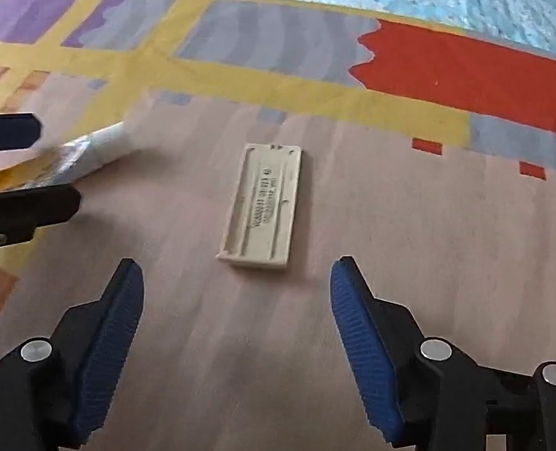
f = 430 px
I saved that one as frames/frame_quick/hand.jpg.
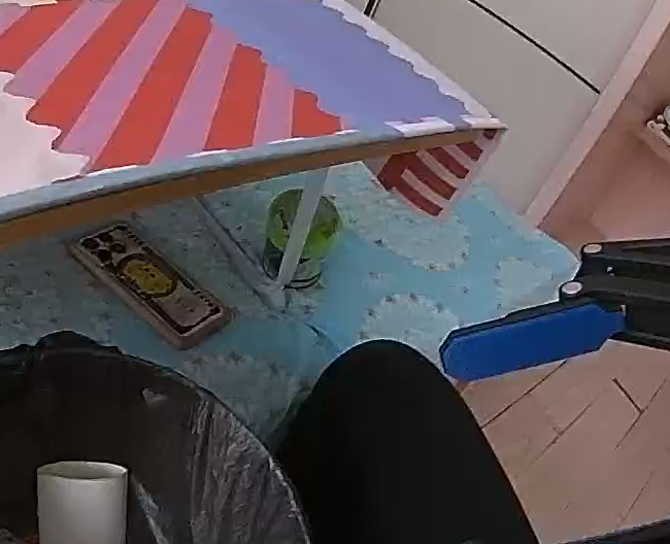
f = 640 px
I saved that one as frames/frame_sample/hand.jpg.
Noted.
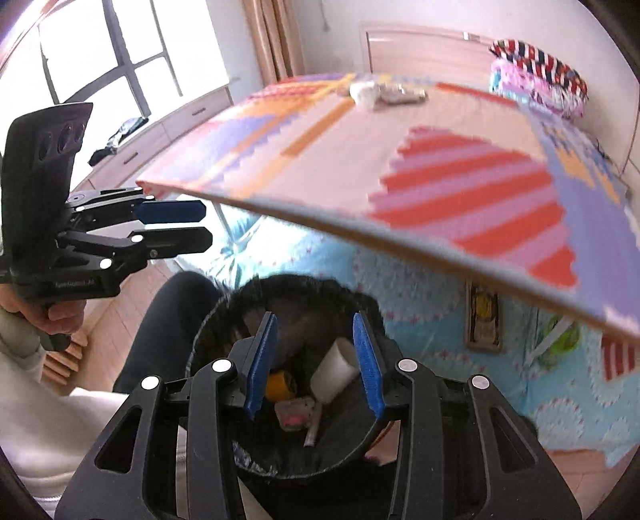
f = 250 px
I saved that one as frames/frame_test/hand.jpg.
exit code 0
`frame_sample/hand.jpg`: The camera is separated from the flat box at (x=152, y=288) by 57.3cm.
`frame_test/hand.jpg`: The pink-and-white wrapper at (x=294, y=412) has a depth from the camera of 31.8cm.
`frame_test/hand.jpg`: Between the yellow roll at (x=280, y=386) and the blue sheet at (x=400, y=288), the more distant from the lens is the blue sheet.
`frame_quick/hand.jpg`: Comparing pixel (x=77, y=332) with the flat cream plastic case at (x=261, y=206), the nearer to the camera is pixel (x=77, y=332).
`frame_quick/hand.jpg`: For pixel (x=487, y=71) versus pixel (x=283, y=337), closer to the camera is pixel (x=283, y=337).
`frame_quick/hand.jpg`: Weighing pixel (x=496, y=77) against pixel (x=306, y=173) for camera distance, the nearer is pixel (x=306, y=173).
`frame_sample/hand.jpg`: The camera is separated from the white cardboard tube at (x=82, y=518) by 34.1cm.
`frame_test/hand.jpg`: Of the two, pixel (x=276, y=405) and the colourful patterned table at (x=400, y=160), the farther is pixel (x=276, y=405).
